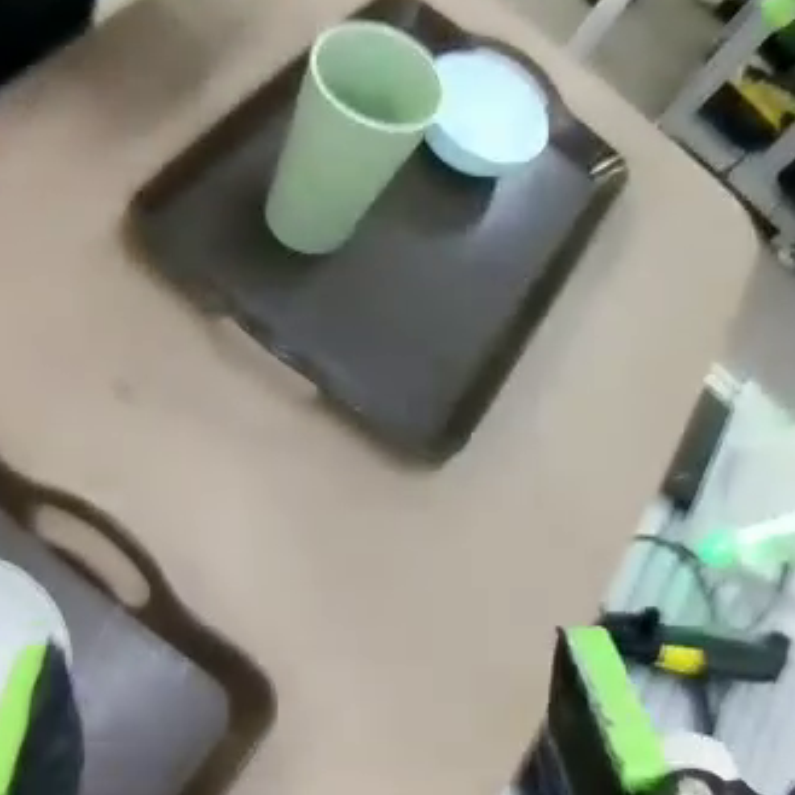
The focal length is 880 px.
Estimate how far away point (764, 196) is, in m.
2.15
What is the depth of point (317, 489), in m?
0.58
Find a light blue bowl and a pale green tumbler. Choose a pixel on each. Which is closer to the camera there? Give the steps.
Light blue bowl: pixel (486, 129), depth ~ 68.0 cm
Pale green tumbler: pixel (349, 114), depth ~ 48.7 cm
Depths: 48.7 < 68.0
Closer to the camera: pale green tumbler
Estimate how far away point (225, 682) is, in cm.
50.3
